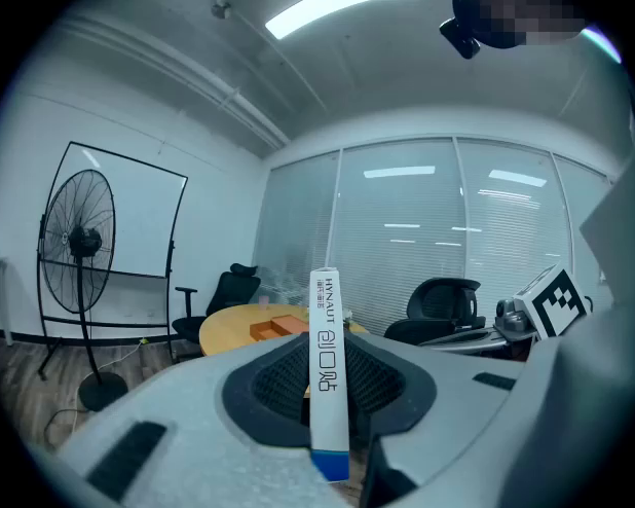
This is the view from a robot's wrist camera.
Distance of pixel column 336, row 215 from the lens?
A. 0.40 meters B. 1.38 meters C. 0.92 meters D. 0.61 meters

B.

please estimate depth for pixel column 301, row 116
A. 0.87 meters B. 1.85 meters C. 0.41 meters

B.

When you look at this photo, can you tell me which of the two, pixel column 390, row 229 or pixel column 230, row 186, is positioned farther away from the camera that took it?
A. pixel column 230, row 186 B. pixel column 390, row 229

A.

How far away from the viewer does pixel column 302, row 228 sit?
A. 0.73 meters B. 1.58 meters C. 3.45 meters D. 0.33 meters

B.

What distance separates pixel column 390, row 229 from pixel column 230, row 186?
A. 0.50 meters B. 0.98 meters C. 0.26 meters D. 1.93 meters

D.

